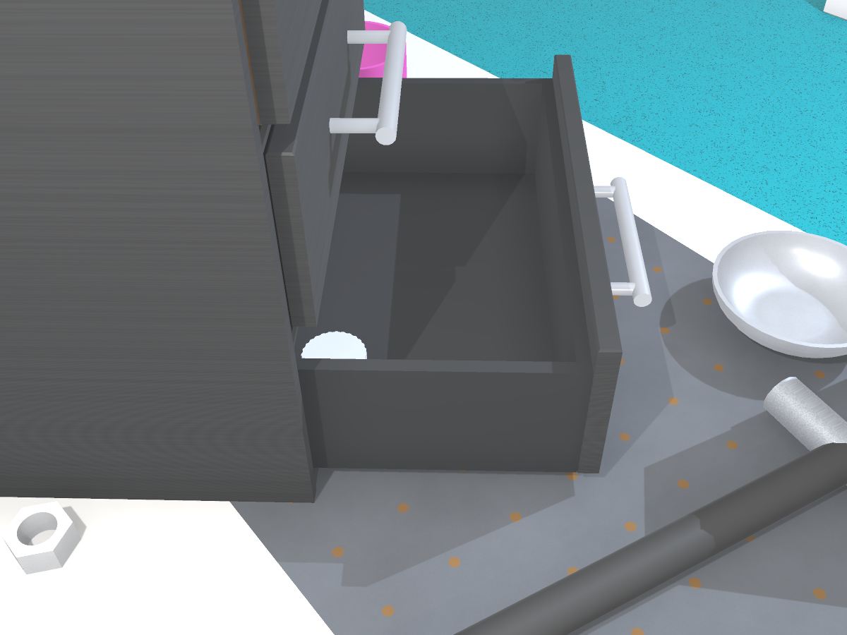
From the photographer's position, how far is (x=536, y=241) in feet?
2.189

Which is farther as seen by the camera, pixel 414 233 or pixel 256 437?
pixel 414 233

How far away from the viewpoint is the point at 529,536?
0.502 m

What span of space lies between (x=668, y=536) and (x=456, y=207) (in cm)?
31.8

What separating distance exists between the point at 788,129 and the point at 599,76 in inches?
18.23

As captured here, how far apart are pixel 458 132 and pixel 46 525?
40.2cm

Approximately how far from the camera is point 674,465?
536mm

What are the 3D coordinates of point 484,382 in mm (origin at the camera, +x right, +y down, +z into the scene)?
(31, 33, 471)

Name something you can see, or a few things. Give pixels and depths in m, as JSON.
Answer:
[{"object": "nut", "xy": [35, 525], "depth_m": 0.503}]

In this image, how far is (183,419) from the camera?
0.473 metres

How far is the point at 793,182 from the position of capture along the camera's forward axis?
1912mm

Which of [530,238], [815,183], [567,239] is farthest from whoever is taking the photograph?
[815,183]

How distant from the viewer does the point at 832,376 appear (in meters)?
0.585

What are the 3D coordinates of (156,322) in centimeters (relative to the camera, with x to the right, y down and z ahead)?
(-12.4, 0.2, 42.4)

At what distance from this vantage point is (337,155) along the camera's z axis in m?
0.512

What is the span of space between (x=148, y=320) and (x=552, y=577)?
0.807 ft

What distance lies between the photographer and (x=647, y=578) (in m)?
0.460

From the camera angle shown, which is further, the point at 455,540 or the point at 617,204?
the point at 617,204
